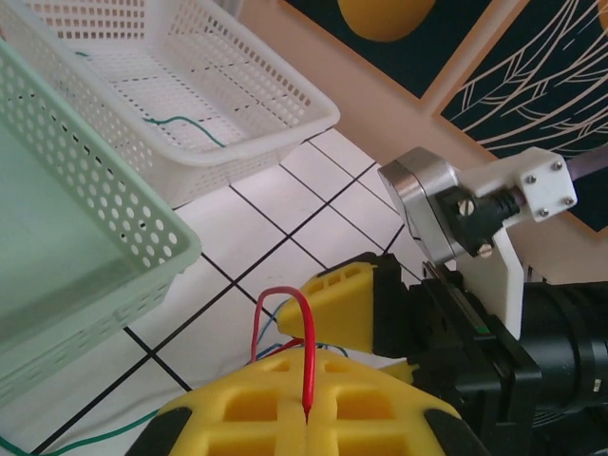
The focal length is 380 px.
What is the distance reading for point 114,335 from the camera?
0.913 ft

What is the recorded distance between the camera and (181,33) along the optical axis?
1.755 ft

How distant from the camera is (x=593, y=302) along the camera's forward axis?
16.9 cm

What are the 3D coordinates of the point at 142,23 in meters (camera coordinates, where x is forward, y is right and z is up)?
(0.534, -0.228, 0.297)

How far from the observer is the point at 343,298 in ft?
0.70

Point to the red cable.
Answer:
(280,291)

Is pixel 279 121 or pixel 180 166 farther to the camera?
pixel 279 121

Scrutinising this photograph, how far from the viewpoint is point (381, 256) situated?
8.71 inches

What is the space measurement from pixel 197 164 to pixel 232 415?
243 millimetres

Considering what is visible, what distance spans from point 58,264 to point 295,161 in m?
0.33

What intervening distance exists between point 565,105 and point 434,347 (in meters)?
0.54

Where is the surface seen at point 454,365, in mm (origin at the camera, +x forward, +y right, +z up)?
(132, 54, -48)

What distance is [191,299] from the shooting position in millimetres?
326

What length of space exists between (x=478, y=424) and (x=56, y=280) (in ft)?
0.96

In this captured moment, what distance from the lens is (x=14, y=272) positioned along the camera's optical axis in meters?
0.27

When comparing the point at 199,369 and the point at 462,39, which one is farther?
the point at 462,39

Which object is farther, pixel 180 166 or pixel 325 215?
pixel 325 215

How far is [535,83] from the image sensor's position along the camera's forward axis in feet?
1.78
